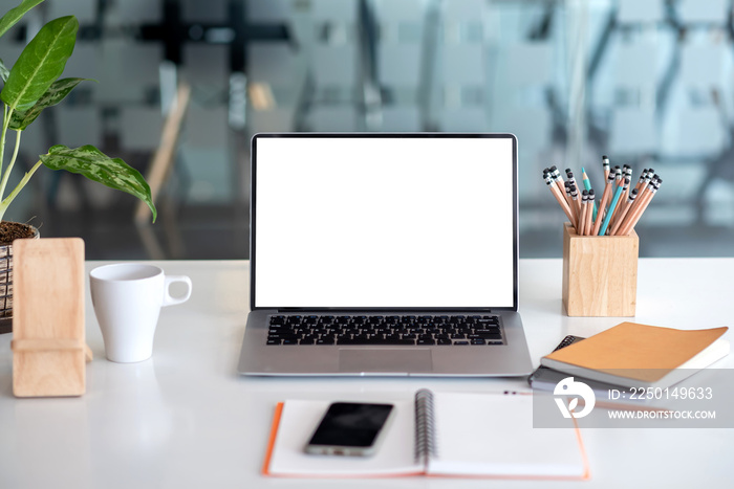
Any idea how wide the wooden block stand at (49,317) is? Answer: around 7 centimeters
Which is nearer to us in this shot, the white notebook page at (499,439) or the laptop keyboard? Answer: the white notebook page
Estimate how far the spiral notebook at (435,440) lies from the white notebook page at (499,439) in the physical scene. Answer: around 6 centimeters
For my lab report, what is the width of the white ceramic mug? Answer: around 11 centimeters
